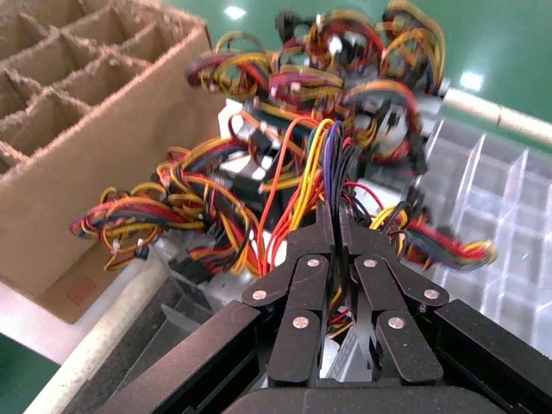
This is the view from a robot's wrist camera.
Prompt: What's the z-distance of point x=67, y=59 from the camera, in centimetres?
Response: 57.1 cm

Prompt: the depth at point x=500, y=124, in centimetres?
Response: 61.9 cm

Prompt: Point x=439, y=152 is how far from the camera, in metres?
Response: 0.662 m

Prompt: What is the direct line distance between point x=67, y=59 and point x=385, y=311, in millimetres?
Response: 629 mm

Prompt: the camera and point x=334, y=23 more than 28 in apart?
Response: no

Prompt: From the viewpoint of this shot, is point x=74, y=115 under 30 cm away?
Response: no

